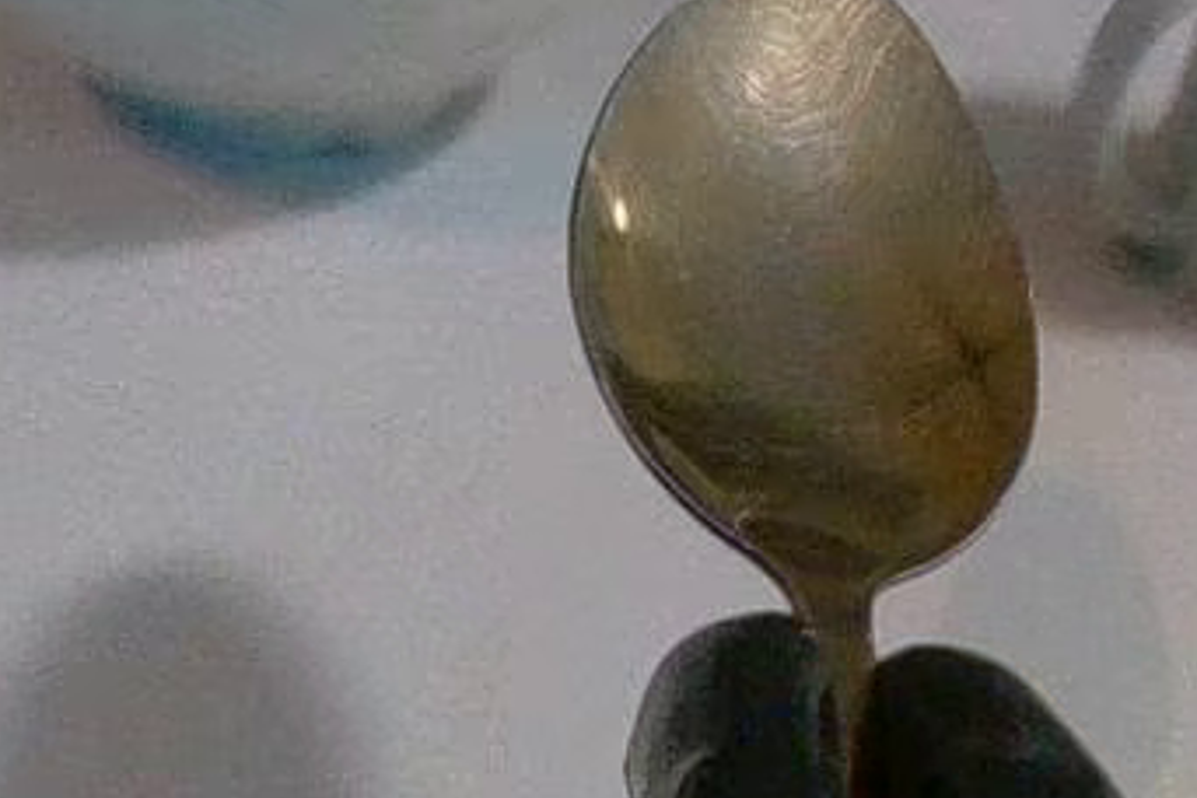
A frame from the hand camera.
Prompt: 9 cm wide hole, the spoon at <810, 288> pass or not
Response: Yes

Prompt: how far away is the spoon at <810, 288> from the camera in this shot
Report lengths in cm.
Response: 11.8 cm

